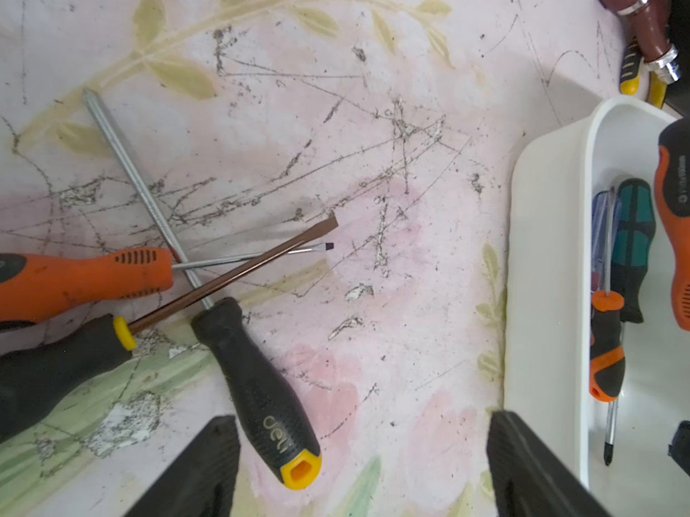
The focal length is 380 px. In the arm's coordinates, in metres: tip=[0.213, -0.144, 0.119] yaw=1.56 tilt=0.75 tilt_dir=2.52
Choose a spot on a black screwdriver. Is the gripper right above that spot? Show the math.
Black screwdriver: at (264, 390)
Where the gripper would land: (273, 364)
Error right in the image ~ -0.005 m
Error up in the image ~ -0.009 m
Image right, in the arm's axes = (cos(yaw), sin(yaw)) = (cos(1.56), sin(1.56)) = (0.011, 1.000)
Image up, in the arm's axes = (-sin(yaw), cos(yaw)) = (-1.000, 0.011)
Move = error right * image right + error up * image up = -0.005 * (0.011, 1.000) + (-0.009) * (-1.000, 0.011) = (0.009, -0.005) m
Goal = tip + move = (0.213, -0.144) + (0.009, -0.005) = (0.222, -0.149) m
Length of the move = sqrt(0.009**2 + (-0.005)**2) = 0.010 m
Lined up (within 0.02 m)? 0.010 < 0.02, so yes
